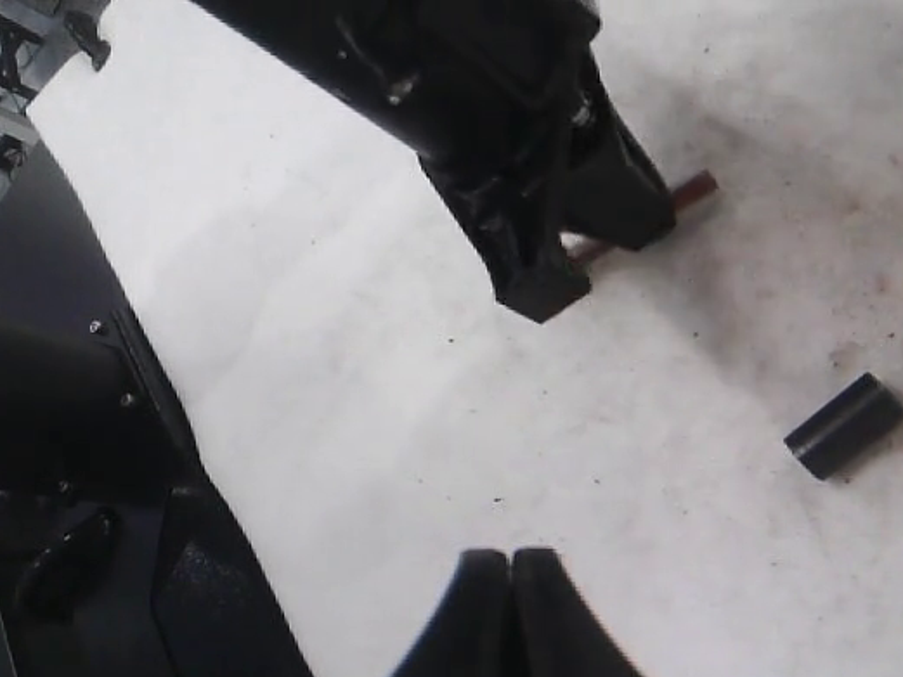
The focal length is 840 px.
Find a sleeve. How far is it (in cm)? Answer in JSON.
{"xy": [844, 425], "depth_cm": 26.2}
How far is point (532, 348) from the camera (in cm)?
35.5
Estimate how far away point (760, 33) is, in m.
0.326
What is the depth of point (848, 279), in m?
0.286
